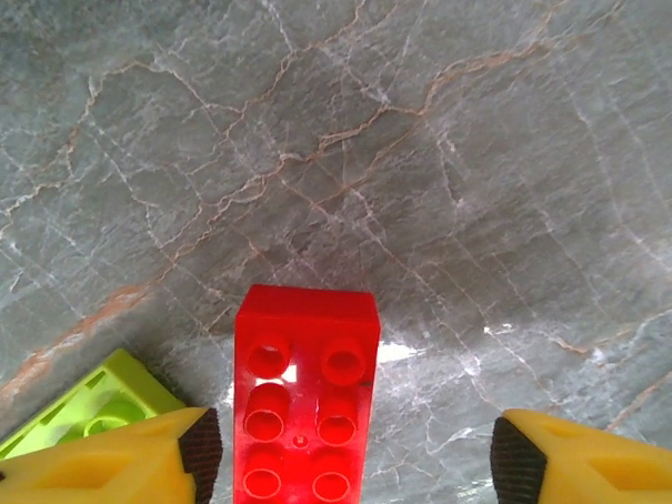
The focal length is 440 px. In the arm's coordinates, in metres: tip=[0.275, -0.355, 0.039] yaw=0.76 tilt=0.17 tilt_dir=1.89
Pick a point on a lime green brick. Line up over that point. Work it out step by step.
Lime green brick: at (83, 409)
Where the gripper would land: (354, 415)
Error right in the image ≈ -0.068 m
Error up in the image ≈ -0.003 m
Image right, in the arm's axes = (cos(yaw), sin(yaw)) = (cos(0.76), sin(0.76)) = (0.725, 0.689)
Image up, in the arm's axes = (-sin(yaw), cos(yaw)) = (-0.689, 0.725)
Move = error right * image right + error up * image up = -0.068 * (0.725, 0.689) + (-0.003) * (-0.689, 0.725) = (-0.047, -0.049) m
New position = tip + move = (0.275, -0.355) + (-0.047, -0.049) = (0.228, -0.404) m
Length of the move = sqrt((-0.047)^2 + (-0.049)^2) = 0.068 m
Lined up before the move (within 0.02 m)? 0.068 >= 0.02, so no
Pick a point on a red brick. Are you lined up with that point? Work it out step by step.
Red brick: at (304, 411)
Where the gripper would land: (354, 415)
Error right in the image ≈ -0.011 m
Error up in the image ≈ 0.000 m
Image right, in the arm's axes = (cos(yaw), sin(yaw)) = (cos(0.76), sin(0.76)) = (0.725, 0.689)
Image up, in the arm's axes = (-sin(yaw), cos(yaw)) = (-0.689, 0.725)
Move = error right * image right + error up * image up = -0.011 * (0.725, 0.689) + 0.000 * (-0.689, 0.725) = (-0.008, -0.008) m
New position = tip + move = (0.275, -0.355) + (-0.008, -0.008) = (0.267, -0.363) m
Length of the move = sqrt((-0.008)^2 + (-0.008)^2) = 0.011 m
Lined up (within 0.02 m)? 0.011 < 0.02, so yes
